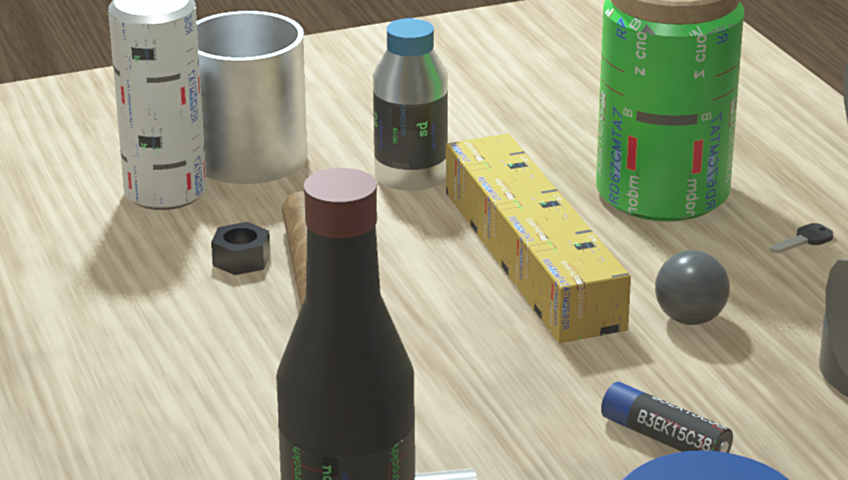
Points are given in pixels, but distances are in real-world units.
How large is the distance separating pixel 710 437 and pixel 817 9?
270.3 cm

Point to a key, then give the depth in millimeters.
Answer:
(805, 237), 1286 millimeters

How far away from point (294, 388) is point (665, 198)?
1.527 ft

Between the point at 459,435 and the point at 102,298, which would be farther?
the point at 102,298

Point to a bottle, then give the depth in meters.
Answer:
[344, 349], 0.876 meters

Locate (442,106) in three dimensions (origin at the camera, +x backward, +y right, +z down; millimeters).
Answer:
(-1331, 12, -85)

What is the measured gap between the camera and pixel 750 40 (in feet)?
5.096

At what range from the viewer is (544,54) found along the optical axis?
1533 mm

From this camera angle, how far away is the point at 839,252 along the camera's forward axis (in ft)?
4.187

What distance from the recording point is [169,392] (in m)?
1.144

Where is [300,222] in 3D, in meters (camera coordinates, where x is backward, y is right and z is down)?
(-1.260, -0.074, -0.011)

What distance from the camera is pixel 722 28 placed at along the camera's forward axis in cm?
125.0

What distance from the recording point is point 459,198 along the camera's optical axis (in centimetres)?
131.7

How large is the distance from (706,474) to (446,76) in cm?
51.6

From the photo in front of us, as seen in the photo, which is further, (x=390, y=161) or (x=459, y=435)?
(x=390, y=161)

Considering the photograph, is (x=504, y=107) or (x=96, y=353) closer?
(x=96, y=353)

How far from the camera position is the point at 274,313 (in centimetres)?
121.6

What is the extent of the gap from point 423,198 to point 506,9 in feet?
1.027

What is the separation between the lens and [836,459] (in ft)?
3.566
